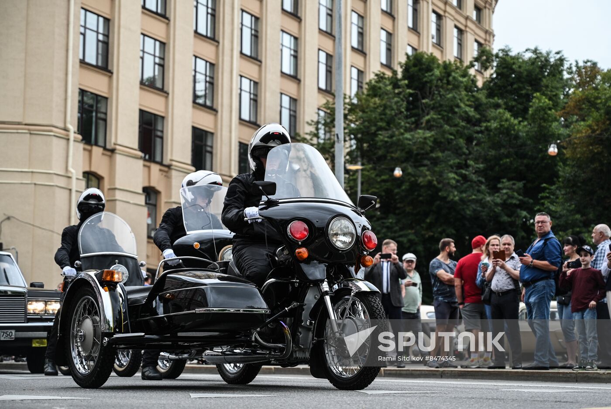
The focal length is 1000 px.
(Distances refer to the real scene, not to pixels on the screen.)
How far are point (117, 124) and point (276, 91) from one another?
10.2 meters

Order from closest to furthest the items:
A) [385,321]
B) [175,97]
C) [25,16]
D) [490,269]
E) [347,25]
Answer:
[385,321], [490,269], [25,16], [175,97], [347,25]

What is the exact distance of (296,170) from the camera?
7.80 m

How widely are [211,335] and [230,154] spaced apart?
3177 centimetres

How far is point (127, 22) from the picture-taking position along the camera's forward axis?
110 feet

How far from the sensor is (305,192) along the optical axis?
7672 mm

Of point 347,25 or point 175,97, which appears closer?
point 175,97

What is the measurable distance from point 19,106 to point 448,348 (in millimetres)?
19512

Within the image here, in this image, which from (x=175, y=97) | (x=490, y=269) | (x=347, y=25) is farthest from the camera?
(x=347, y=25)

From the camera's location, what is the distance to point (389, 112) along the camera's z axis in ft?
125

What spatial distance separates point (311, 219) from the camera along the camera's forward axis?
289 inches

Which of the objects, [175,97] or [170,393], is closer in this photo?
[170,393]

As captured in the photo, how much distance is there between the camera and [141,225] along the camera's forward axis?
111 ft

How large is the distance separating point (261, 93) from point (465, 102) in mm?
8252

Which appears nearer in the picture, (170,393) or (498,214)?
(170,393)

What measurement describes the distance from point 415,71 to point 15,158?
17463mm

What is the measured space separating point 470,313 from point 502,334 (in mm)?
563

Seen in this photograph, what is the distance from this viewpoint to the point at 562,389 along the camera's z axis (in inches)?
327

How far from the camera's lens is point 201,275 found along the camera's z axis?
7.59 meters

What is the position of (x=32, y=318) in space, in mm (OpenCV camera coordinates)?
(-3696, 1549, 13492)

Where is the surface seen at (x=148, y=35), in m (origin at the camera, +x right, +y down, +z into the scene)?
(-5.50, -5.91, 34.91)

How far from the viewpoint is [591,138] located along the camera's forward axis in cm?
3584

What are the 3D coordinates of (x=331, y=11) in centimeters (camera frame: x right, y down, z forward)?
(120, -894, 4609)
